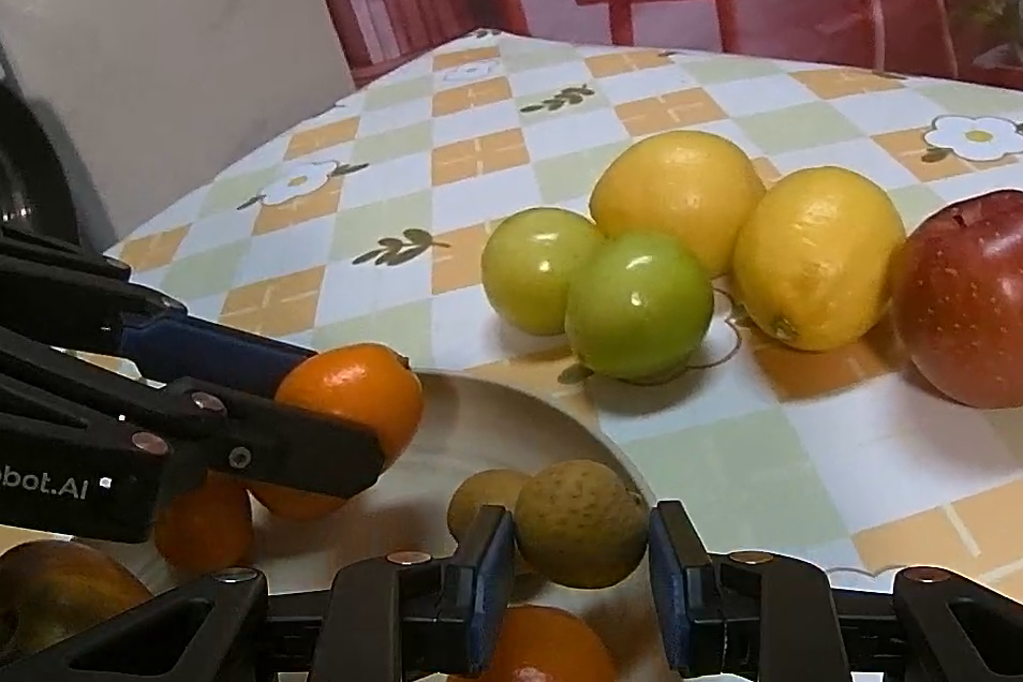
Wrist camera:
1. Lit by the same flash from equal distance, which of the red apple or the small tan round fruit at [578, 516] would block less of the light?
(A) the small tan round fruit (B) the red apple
A
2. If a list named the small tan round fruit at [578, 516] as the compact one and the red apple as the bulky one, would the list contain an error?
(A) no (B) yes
A
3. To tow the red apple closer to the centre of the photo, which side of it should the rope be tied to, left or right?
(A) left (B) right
A
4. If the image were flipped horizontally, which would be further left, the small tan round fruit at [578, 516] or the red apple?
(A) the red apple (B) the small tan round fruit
A
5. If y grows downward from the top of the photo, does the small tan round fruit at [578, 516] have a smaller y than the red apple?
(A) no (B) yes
A
